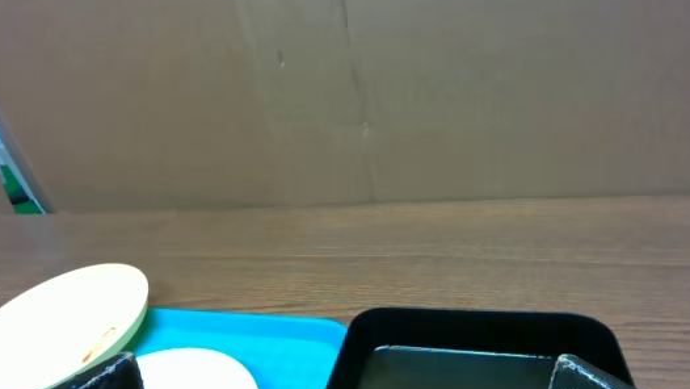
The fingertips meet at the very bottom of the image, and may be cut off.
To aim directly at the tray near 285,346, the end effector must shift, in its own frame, down.
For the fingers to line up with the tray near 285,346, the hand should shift 5.4 centimetres left.
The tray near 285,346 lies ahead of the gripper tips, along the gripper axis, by 23.0 centimetres.
